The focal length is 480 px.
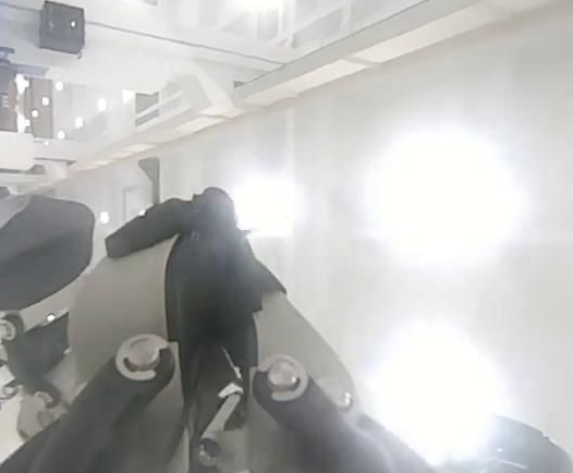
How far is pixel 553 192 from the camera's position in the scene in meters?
2.419

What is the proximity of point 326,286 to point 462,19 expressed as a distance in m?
1.978

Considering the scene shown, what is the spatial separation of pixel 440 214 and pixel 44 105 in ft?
18.761

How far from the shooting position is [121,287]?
0.131 metres

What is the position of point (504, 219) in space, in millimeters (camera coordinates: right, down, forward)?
(1037, -71, 2561)

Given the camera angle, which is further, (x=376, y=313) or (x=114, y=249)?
(x=376, y=313)

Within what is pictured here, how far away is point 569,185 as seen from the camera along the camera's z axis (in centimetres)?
236.8

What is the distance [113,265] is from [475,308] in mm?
2835

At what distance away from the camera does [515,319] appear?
2582 millimetres

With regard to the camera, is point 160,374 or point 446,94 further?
point 446,94

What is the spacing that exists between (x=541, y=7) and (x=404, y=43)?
599 mm

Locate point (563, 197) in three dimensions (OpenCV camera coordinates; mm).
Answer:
(1211, -162, 2386)

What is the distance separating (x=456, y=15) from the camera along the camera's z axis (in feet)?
7.784

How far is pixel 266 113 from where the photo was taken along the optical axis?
418.0 cm

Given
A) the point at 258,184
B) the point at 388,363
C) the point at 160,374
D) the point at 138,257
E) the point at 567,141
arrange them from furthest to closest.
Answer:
the point at 258,184 > the point at 388,363 > the point at 567,141 > the point at 138,257 > the point at 160,374

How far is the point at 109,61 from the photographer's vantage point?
4120 mm

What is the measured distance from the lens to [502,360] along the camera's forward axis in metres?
2.622

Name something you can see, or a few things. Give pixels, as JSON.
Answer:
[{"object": "zip tie", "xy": [209, 268]}]
